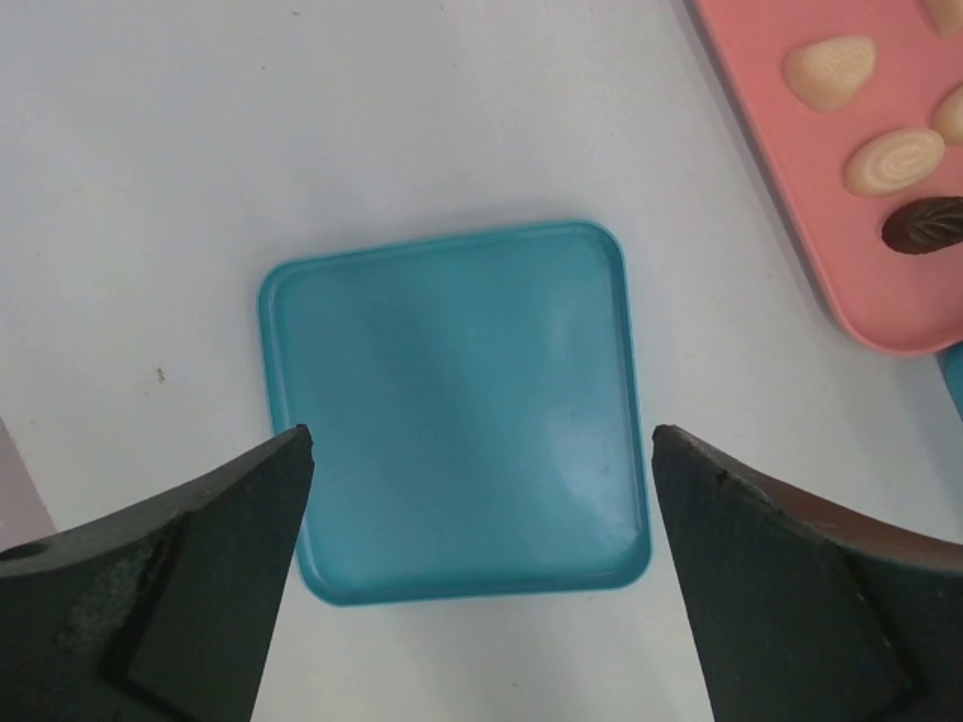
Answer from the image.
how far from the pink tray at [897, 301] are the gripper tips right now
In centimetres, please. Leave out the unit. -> 23.9
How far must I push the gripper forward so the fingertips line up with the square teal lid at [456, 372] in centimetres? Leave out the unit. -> 11.0
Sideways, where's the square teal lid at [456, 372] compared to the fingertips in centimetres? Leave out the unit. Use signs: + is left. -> +1.3
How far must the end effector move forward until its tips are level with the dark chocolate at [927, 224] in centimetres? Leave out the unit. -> 13.1
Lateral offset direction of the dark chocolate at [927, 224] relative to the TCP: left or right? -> right
